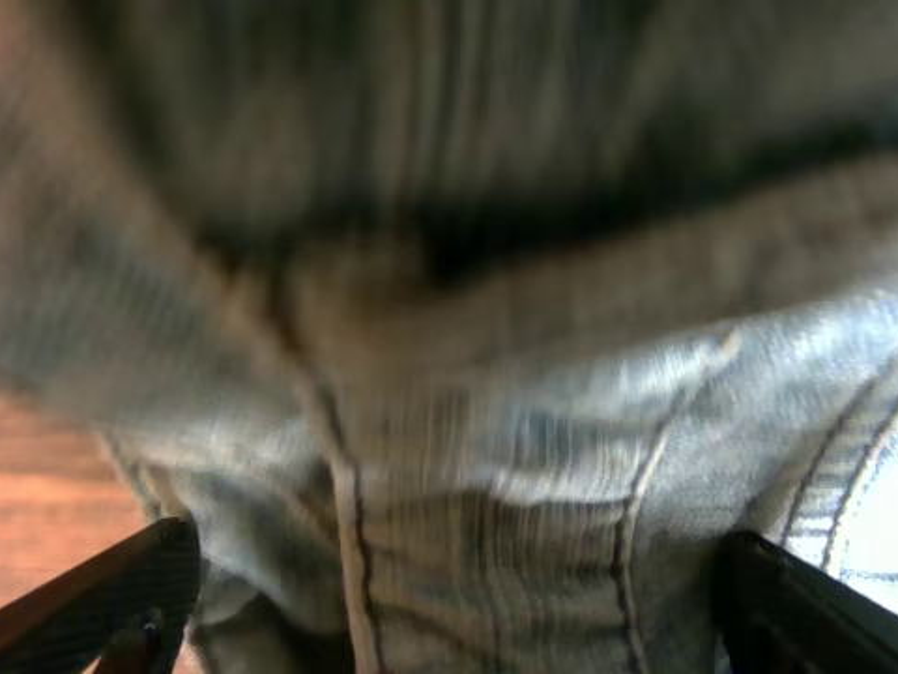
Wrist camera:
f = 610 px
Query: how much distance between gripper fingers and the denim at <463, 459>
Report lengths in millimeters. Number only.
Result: 17
